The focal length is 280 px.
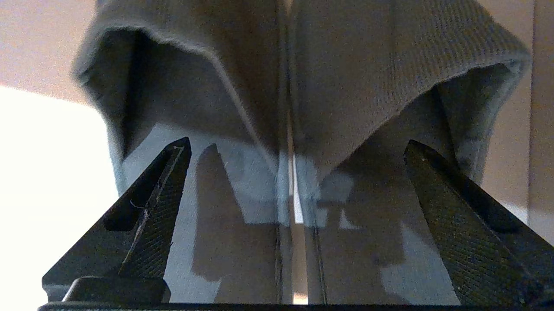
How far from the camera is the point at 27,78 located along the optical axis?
6.32 inches

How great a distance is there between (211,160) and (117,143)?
0.153 ft

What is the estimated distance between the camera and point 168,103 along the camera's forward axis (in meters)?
0.15

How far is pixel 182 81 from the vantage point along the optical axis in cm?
14.6

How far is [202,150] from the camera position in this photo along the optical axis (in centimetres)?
14.7

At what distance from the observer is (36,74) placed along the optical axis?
16.1cm

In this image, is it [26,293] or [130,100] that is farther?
[26,293]

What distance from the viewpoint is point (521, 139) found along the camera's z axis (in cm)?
16.2

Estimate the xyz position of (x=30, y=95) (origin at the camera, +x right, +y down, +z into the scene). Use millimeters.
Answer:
(-142, -33, 160)

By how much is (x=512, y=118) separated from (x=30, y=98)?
282mm

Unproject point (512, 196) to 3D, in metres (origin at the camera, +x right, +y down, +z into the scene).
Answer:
(0.132, 0.025, 0.156)

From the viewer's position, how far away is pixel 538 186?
15.4cm

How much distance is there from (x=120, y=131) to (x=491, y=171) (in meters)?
0.21

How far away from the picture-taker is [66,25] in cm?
16.8

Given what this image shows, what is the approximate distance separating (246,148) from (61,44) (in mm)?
130

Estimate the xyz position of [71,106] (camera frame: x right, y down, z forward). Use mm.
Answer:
(-119, -27, 160)

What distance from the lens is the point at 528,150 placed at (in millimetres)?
161

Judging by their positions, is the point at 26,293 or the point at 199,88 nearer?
the point at 199,88

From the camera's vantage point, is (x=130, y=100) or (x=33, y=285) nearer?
(x=130, y=100)

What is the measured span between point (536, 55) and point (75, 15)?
0.29 m

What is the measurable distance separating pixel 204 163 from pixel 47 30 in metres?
0.13
